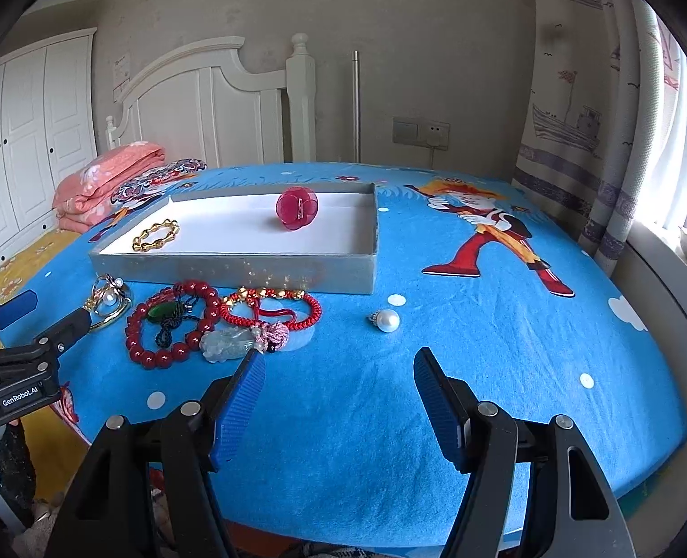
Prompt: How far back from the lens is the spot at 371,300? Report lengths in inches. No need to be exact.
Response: 8 in.

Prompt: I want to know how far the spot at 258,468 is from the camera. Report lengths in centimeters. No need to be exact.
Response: 10 cm.

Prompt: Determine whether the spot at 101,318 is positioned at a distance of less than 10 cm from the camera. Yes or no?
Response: No.

